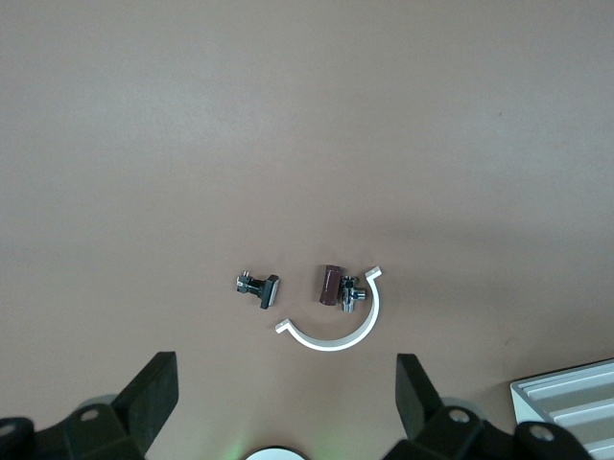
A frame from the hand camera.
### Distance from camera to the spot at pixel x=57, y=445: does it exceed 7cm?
Yes.

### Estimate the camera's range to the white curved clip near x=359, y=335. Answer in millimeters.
Approximately 615mm.

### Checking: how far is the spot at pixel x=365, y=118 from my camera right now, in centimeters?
Approximately 57.1cm.

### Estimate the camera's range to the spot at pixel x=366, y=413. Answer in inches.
Approximately 26.3in.

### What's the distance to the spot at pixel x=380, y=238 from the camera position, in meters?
Approximately 0.606m.

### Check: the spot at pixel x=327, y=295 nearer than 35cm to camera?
No.

